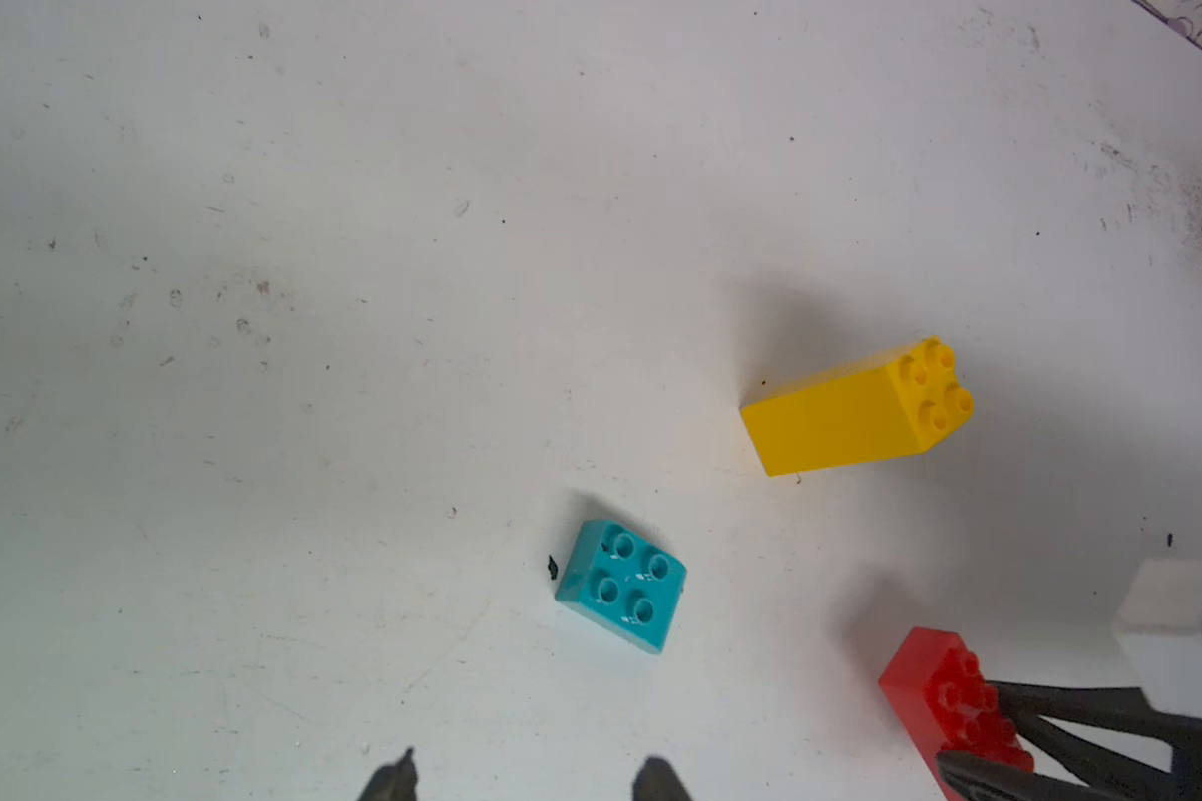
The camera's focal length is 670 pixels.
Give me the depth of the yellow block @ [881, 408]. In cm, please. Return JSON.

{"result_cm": 24.4}

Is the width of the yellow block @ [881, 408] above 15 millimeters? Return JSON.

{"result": true}

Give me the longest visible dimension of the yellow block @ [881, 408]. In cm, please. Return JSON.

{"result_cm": 8.1}

